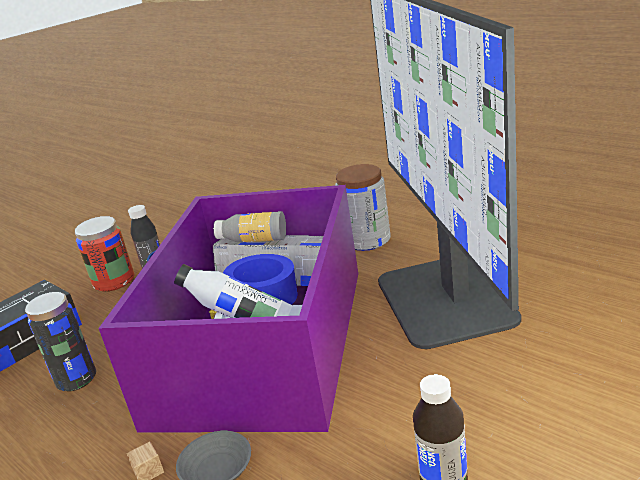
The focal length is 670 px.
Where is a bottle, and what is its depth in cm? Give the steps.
Position in the image: (439, 432)
Edges: (414, 429), (463, 426)
Size in the image = sqrt((463 - 414)**2 + (429 - 426)**2) = 49 px
True size ~ 5.0 cm
Depth = focal length * true size / size in the image = 670 * 5.0 / 49 = 68.4 cm
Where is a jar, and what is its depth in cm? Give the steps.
Position in the image: (366, 205)
Edges: (354, 165), (379, 246)
Size in the image = sqrt((379 - 354)**2 + (246 - 165)**2) = 85 px
True size ~ 15.4 cm
Depth = focal length * true size / size in the image = 670 * 15.4 / 85 = 121.4 cm
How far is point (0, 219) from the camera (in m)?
1.659
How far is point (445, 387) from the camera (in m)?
0.671
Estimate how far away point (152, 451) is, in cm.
80.8
